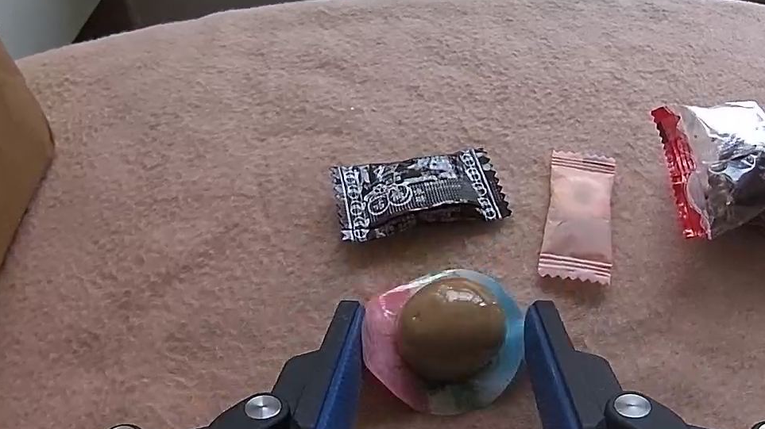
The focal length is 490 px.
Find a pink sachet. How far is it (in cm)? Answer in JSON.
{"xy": [579, 217], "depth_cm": 14.6}
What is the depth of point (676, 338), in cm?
12.8
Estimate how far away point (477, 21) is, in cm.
21.5
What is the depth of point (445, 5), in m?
0.221
